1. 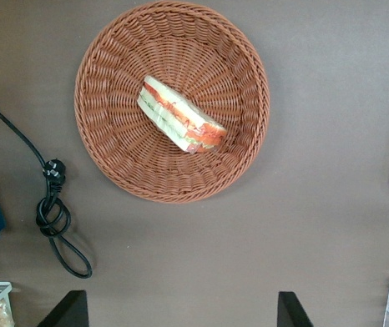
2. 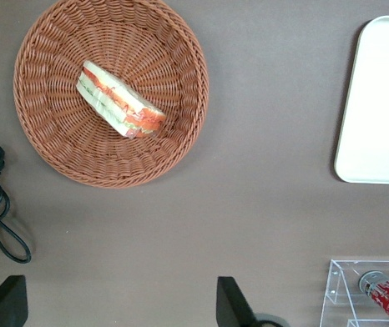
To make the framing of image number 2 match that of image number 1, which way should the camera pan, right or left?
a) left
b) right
a) left

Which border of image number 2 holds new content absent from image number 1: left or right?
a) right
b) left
a) right

